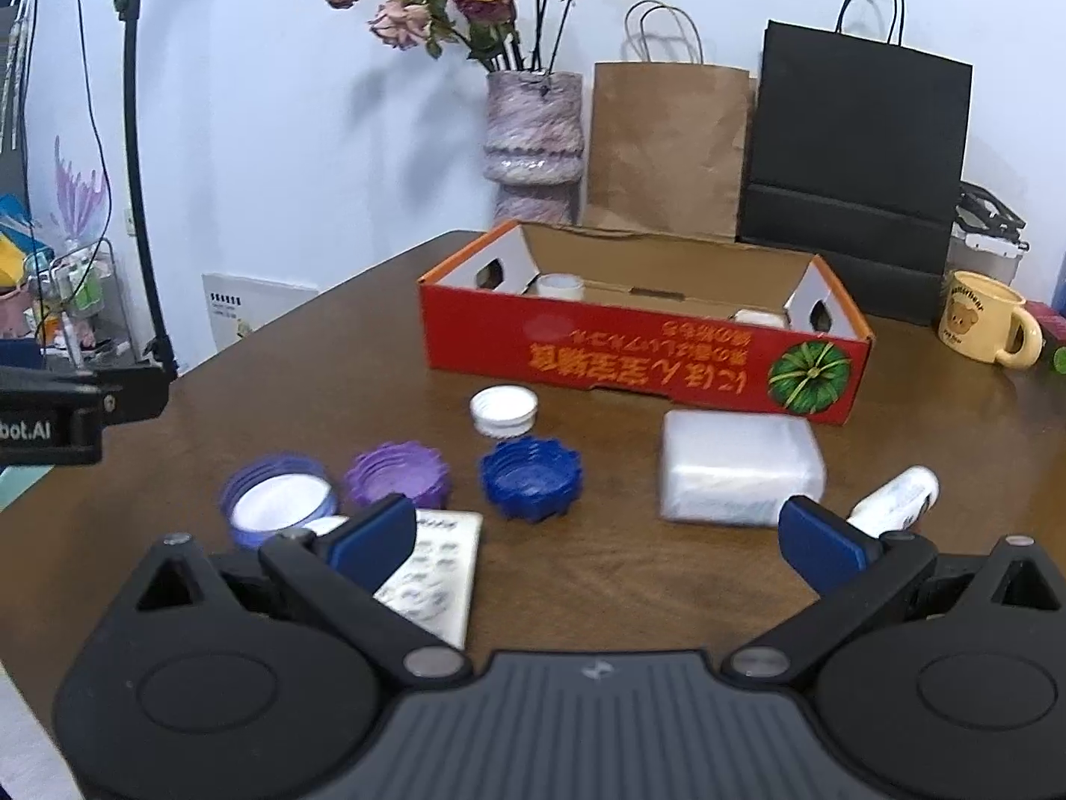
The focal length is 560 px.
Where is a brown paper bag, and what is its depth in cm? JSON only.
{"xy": [664, 150], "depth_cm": 64.3}
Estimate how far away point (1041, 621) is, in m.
0.051
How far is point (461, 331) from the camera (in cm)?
39.6
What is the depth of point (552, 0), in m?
0.643
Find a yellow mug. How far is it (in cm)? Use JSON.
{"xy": [986, 318], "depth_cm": 48.7}
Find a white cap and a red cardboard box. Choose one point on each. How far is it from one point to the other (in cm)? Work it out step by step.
White cap: pixel (504, 410), depth ≈ 34.4 cm
Red cardboard box: pixel (642, 360), depth ≈ 38.0 cm
Gap in the image plane ≈ 9.4 cm
Depth gap = 38.0 - 34.4 = 3.6 cm
Distance = sqrt(gap in the image plane^2 + depth gap^2) = sqrt(9.4^2 + 3.6^2) = 10.1 cm
